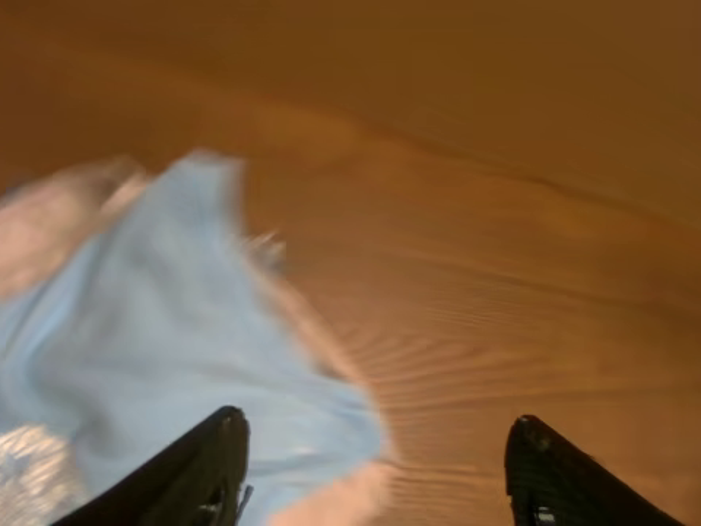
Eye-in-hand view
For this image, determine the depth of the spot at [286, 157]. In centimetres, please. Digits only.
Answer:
50.9
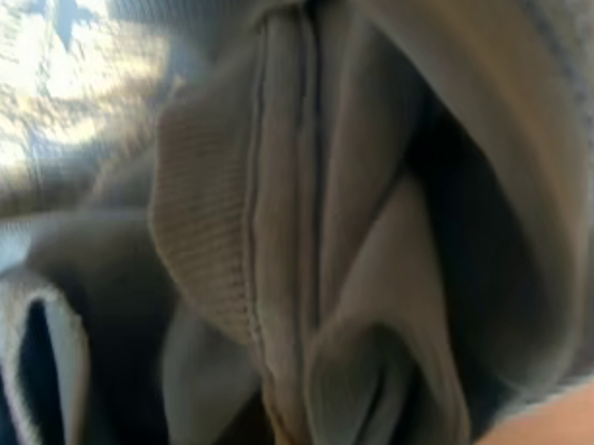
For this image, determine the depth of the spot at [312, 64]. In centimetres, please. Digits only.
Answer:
9.6
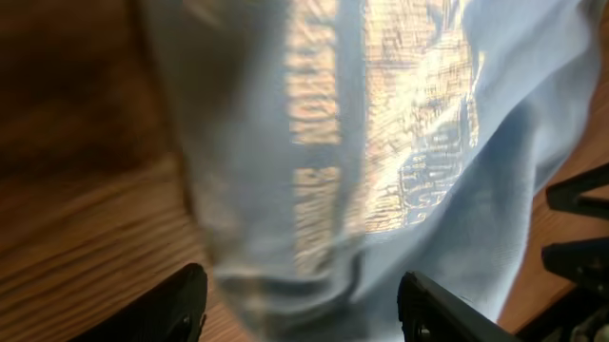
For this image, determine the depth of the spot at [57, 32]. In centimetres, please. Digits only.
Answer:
8.8
